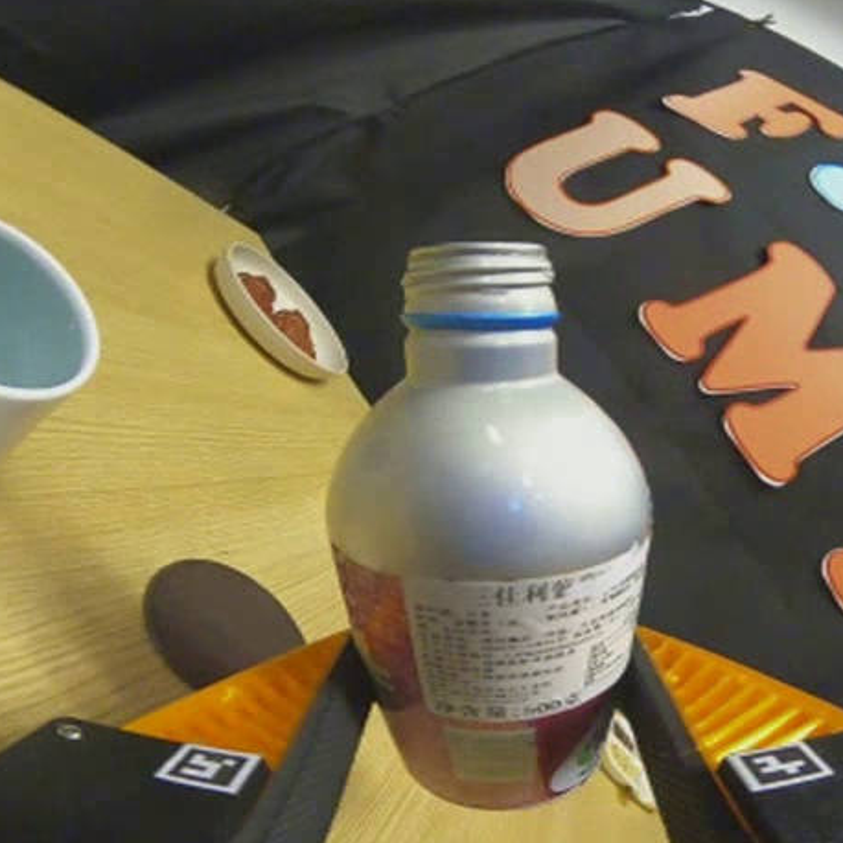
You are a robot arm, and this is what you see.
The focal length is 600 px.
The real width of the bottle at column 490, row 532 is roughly 6.1 cm.
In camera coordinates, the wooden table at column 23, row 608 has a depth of 15.8 cm.
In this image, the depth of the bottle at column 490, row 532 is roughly 9.6 cm.
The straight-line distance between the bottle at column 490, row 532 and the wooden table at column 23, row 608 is 18.2 cm.
